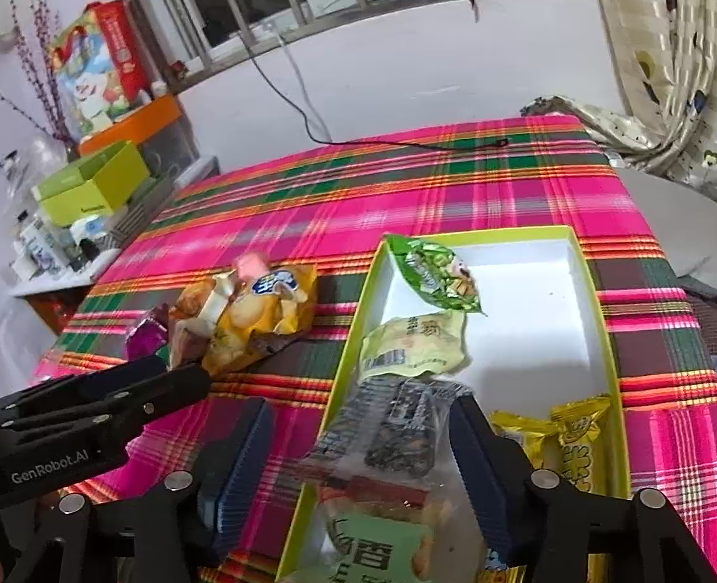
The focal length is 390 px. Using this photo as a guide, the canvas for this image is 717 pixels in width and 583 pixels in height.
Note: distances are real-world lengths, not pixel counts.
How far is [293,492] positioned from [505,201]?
32.3 cm

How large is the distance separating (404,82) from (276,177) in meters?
0.35

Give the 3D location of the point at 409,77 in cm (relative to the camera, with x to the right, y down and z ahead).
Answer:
(10.3, -44.2, 69.9)

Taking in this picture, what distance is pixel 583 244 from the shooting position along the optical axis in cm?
28.3

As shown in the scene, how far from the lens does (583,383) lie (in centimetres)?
19.6

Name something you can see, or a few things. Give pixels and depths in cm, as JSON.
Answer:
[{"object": "tray", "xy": [594, 318], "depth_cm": 20.0}]

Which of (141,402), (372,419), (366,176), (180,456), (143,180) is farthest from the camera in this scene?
(143,180)

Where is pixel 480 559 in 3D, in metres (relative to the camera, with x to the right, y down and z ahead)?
(0.059, 0.128, 0.145)

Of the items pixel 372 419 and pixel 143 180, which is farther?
pixel 143 180

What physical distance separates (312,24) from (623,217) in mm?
716

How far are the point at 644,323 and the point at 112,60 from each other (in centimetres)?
108.1

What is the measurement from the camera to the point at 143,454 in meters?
0.26

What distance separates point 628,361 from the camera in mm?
195

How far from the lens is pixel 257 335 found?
261 millimetres

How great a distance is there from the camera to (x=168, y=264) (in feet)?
1.61

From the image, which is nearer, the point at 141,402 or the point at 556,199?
the point at 141,402

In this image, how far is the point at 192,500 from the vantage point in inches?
2.72

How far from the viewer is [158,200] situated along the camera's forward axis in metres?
0.77
